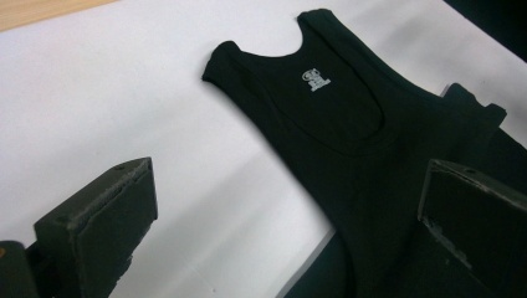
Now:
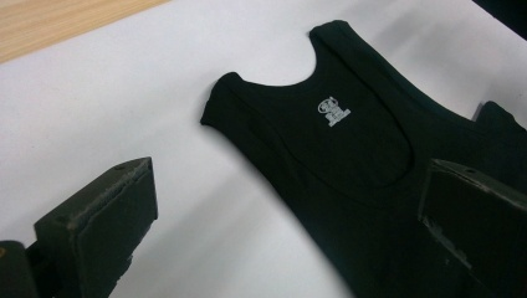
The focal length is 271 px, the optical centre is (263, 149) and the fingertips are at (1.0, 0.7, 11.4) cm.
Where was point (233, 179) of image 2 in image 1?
[228, 124]
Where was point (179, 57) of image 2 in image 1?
[185, 27]
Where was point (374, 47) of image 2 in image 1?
[353, 32]
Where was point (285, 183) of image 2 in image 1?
[272, 129]
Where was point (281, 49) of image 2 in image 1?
[272, 27]
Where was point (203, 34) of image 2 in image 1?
[206, 10]
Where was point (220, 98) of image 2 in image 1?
[219, 60]
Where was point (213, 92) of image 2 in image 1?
[213, 55]
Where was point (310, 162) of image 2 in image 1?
[294, 116]
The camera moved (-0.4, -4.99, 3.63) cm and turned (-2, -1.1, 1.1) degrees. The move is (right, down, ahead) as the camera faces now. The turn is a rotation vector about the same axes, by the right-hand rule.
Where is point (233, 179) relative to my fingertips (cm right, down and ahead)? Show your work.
Match in image 1: (228, 124)
Lens distortion: small
Without the rotation = (228, 124) rotated by (2, 1.1, -1.1) degrees = (233, 115)
Disparity in y = 115 - 179 = -64 px
Pixels from centre = 115 - 149 = -34 px
Depth = (focal length · move down - pixels from centre · move ahead) / disparity = (271 · (-4.99) - (-34) · 3.63) / (-64) = (-1352.29 - (-123.42)) / (-64) = -1228.87 / (-64) = 19.2 cm
Right of the camera = (x - centre x) · depth / focal length = (233 - 263) · 19.2 / 271 = -2.1 cm
Down from the camera = (y - centre y) · depth / focal length = (179 - 149) · 19.2 / 271 = 2.1 cm
Offset = (right, down, depth) - fingertips = (-2.1, 2.1, 19.2) - (1.0, 0.7, 11.4) = (-3.1, 1.4, 7.8) cm
Between the fingers? no
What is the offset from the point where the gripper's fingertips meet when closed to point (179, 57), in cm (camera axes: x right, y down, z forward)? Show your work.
Match in image 1: (185, 27)
Lens distortion: small
Without the rotation = (185, 27) rotated by (2, 1.1, -1.1) degrees = (187, 18)
Disparity in y = 18 - 57 = -39 px
Pixels from centre = 18 - 149 = -131 px
Depth = (focal length · move down - pixels from centre · move ahead) / disparity = (271 · (-4.99) - (-131) · 3.63) / (-39) = (-1352.29 - (-475.53)) / (-39) = -876.76 / (-39) = 22.5 cm
Right of the camera = (x - centre x) · depth / focal length = (179 - 263) · 22.5 / 271 = -7.0 cm
Down from the camera = (y - centre y) · depth / focal length = (57 - 149) · 22.5 / 271 = -7.6 cm
Offset = (right, down, depth) - fingertips = (-7.0, -7.6, 22.5) - (1.0, 0.7, 11.4) = (-8.0, -8.3, 11.1) cm
Between the fingers? no
